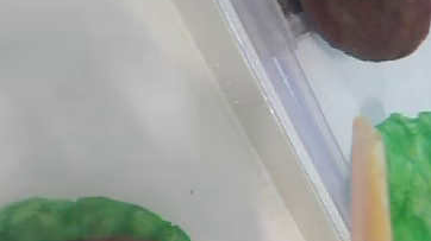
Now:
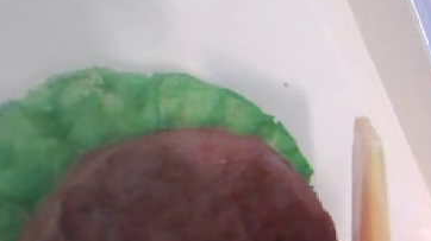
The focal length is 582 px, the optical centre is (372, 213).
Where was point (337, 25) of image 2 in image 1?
[232, 146]
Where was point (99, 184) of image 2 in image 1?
out of view
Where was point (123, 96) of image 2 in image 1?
[54, 216]
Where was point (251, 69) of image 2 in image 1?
[161, 183]
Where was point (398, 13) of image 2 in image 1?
[276, 138]
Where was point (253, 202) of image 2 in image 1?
out of view
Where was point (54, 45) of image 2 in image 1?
[9, 178]
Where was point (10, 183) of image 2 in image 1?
out of view
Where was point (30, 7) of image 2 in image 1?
out of view
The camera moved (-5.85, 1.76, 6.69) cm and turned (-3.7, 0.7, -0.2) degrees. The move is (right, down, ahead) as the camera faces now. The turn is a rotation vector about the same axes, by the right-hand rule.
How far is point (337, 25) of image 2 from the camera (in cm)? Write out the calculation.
Same point in image 1: (232, 146)
Lens distortion: small
Without the rotation = (232, 146) rotated by (3.7, -0.7, 0.2) degrees = (223, 107)
Parallax in x = 223 - 337 = -114 px
Pixels from centre = 223 - 372 = -149 px
Depth = (focal length · move right - pixels from centre · move ahead) / parallax = (582 · (-5.85) - (-149) · 6.69) / (-114) = (-3404.7 - (-996.81)) / (-114) = -2407.89 / (-114) = 21.1 cm
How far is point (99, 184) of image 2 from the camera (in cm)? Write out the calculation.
Same point in image 1: out of view, so can't triangulate
Estimated depth ≈ 14.0 cm
